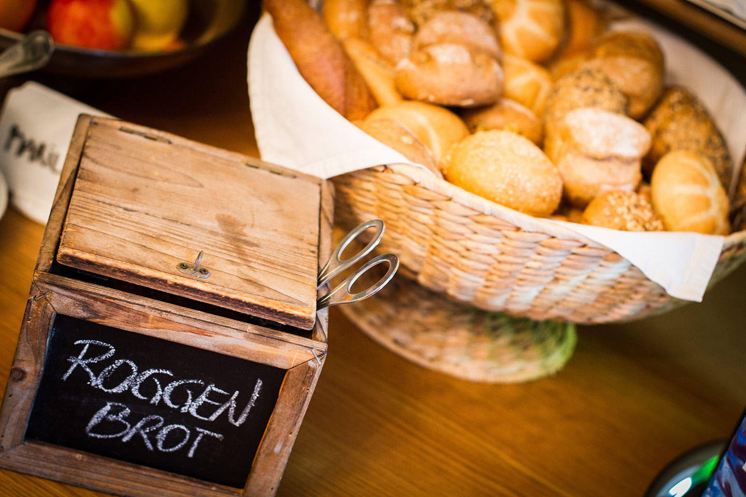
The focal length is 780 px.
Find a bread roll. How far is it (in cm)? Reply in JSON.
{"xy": [506, 171], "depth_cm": 61.4}
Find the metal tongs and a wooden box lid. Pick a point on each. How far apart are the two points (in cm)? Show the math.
Metal tongs: at (342, 265), depth ~ 48.0 cm
Wooden box lid: at (196, 216), depth ~ 48.7 cm
Offset across the image ~ 9.7 cm
Depth offset = 48.7 - 48.0 = 0.7 cm
Distance = sqrt(offset across the image**2 + depth offset**2) = sqrt(9.7**2 + 0.7**2) = 9.7 cm
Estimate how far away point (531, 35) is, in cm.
81.6
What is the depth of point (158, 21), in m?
0.801
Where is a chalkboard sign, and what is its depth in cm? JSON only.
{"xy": [152, 402], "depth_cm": 48.3}
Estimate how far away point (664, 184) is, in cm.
68.0
